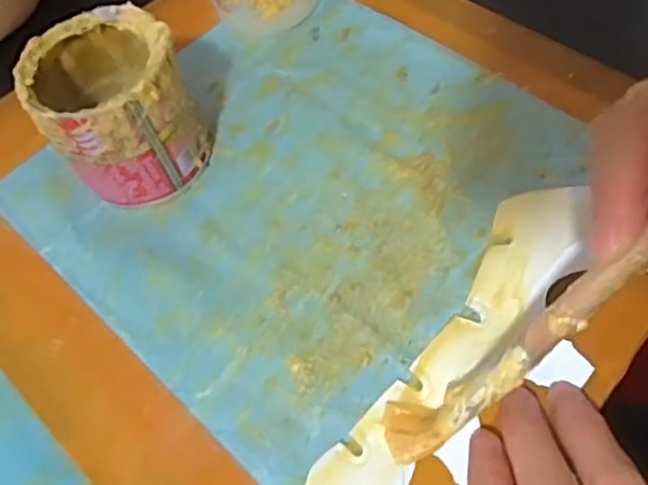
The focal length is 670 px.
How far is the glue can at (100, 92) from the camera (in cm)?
31.6
